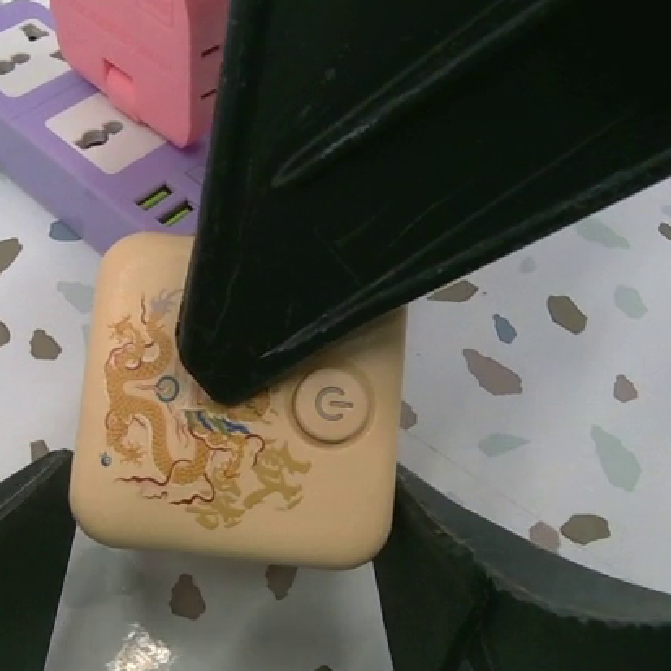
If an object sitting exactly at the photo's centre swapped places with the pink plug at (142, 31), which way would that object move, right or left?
left

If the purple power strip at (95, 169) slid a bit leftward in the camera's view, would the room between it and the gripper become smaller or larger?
larger

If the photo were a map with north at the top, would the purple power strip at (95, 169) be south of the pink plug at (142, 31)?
yes

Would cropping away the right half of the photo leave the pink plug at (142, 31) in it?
yes

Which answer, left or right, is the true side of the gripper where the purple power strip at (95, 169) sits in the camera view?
left

